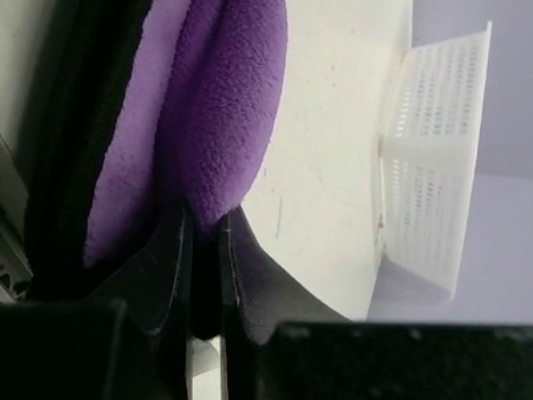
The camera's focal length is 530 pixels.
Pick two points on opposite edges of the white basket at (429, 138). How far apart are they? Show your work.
True size ≈ 35.6 cm
Opposite edges: (411, 281), (441, 42)
Size in pixels = √((441 - 411)² + (281 - 42)²) = 241 px
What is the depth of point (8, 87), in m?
0.121
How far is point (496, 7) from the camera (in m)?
0.723
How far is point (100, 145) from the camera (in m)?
0.123
